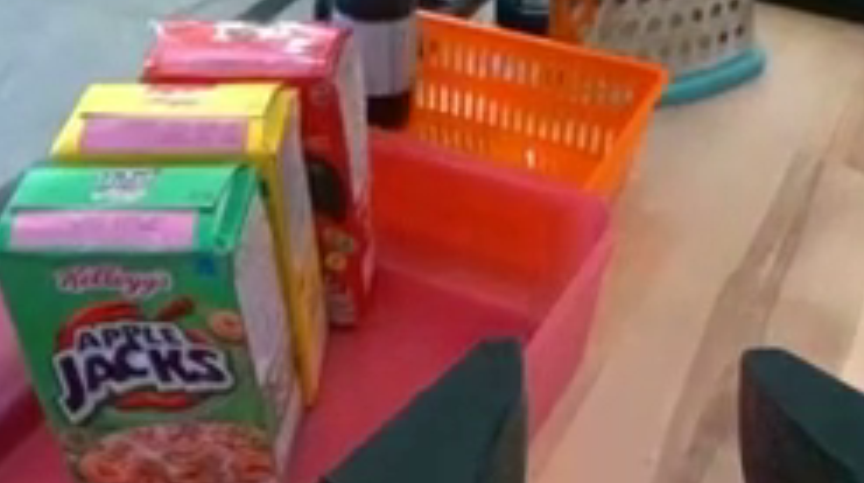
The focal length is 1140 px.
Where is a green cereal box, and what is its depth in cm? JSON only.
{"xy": [138, 271], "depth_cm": 33.0}
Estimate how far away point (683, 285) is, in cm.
50.0
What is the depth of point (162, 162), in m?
0.36
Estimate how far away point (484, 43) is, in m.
0.56
